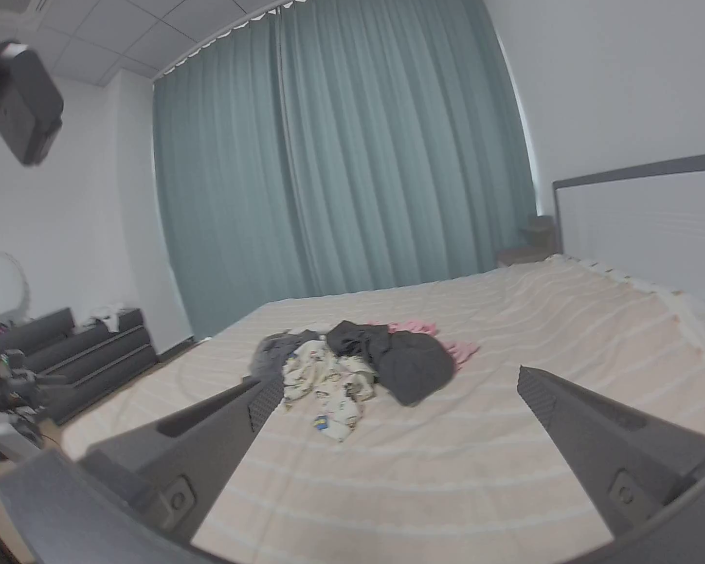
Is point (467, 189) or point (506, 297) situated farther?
point (467, 189)

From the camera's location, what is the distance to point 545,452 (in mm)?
275

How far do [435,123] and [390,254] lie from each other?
93.5 cm

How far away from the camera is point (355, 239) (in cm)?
177.8

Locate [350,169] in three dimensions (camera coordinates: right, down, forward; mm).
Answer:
(-31, -758, 1606)

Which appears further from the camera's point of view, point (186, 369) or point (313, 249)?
point (313, 249)

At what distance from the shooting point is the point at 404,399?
486mm

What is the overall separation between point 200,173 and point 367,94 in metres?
1.589

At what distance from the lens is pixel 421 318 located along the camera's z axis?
78.4 cm

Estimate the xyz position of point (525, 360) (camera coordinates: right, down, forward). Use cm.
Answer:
(35.7, 17.7, 44.8)

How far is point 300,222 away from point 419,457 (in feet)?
5.668

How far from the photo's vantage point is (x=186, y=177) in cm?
203.1

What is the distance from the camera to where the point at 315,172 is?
1.667 metres

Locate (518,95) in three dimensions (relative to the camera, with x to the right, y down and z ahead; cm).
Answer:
(108.0, -123.6, 116.6)

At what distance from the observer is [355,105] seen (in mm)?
1431

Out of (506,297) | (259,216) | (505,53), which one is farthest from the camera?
(259,216)

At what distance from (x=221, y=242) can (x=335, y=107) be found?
150.9 cm

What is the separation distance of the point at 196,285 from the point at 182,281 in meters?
0.214

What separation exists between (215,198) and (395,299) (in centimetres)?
188.4

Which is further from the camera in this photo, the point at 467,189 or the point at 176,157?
the point at 176,157

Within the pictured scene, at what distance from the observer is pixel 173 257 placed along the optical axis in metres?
2.405

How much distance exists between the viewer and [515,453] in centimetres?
30.0

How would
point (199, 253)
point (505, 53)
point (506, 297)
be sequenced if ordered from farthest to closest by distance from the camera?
1. point (199, 253)
2. point (505, 53)
3. point (506, 297)
